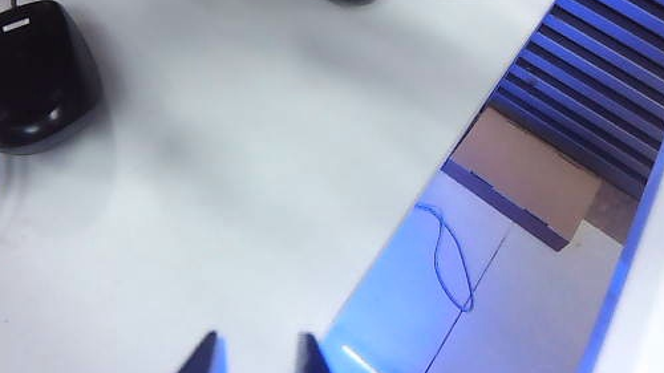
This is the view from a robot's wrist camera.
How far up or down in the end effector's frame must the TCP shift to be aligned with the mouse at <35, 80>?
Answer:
Shift 55 mm down.
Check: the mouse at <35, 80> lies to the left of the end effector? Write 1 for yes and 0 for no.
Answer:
1
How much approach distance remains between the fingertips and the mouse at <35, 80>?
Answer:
Something like 198 mm.
